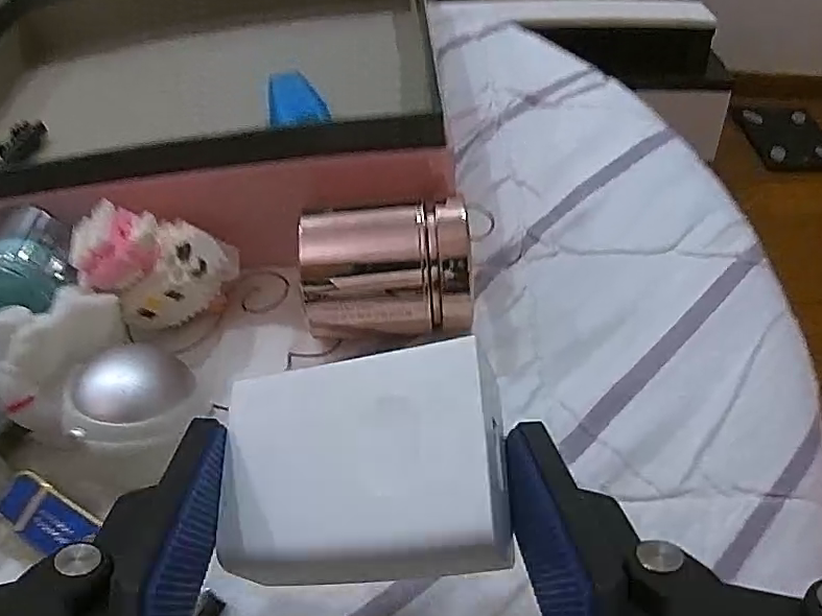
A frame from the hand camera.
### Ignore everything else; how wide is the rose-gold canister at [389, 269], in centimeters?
5.0 centimeters

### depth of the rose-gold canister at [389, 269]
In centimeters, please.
19.1 centimeters

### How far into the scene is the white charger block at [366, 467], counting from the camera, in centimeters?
10.4 centimeters

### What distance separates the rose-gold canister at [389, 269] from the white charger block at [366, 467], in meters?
0.094 meters

